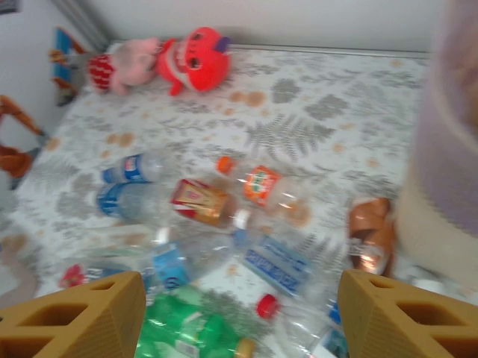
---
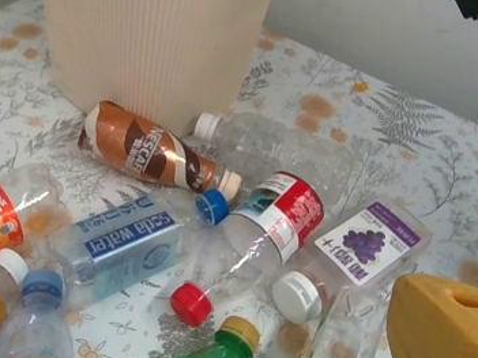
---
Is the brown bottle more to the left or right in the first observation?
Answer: right
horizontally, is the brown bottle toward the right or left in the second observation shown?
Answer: left
